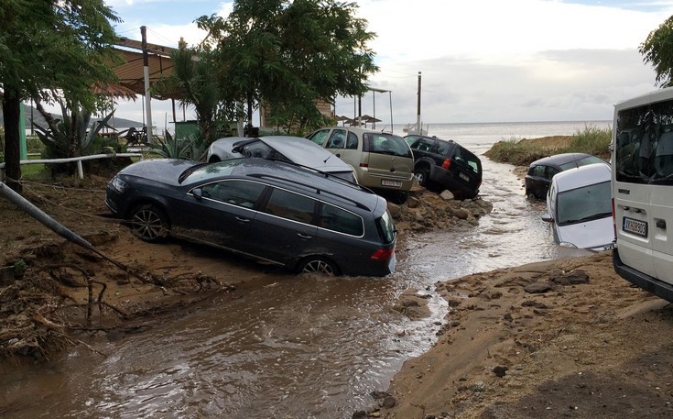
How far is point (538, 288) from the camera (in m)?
7.094
